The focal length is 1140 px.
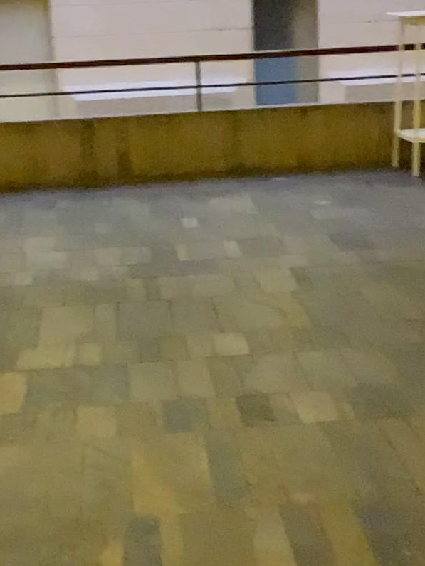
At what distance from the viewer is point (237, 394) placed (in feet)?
13.7

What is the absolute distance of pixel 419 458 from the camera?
357 cm

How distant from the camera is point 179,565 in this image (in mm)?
2993

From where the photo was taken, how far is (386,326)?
4881 mm

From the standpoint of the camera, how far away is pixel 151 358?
4.60 metres

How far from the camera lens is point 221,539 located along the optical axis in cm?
313
